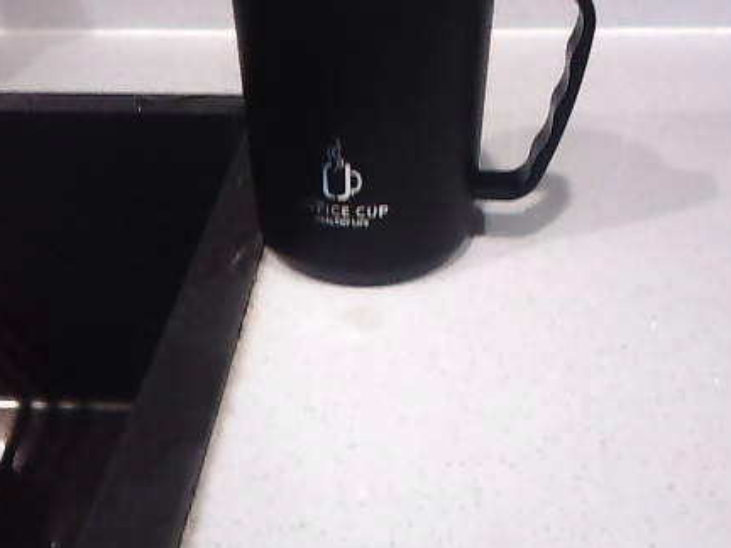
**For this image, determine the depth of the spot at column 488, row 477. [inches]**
8

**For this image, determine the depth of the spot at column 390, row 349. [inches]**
10

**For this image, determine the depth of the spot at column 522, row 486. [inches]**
8

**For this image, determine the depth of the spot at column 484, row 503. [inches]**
8

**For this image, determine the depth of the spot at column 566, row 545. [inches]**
7

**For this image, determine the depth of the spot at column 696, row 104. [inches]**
16

